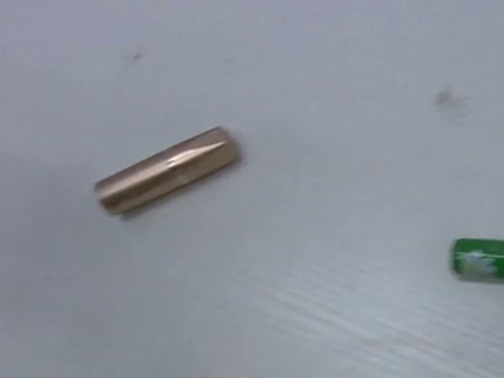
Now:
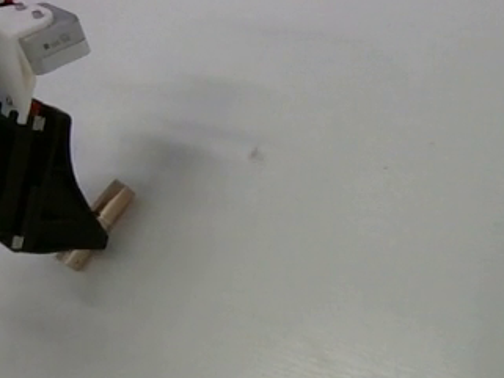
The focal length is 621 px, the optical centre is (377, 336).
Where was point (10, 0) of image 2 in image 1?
moved
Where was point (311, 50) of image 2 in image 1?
out of view
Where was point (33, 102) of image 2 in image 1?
moved
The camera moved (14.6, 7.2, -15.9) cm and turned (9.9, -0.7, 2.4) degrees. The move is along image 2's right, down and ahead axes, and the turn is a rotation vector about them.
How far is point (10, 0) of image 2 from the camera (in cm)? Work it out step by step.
Same point in image 1: it moved, so can't triangulate
Depth ~ 37.6 cm
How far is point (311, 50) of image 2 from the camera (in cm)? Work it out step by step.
Same point in image 1: out of view, so can't triangulate
Depth ~ 51.2 cm
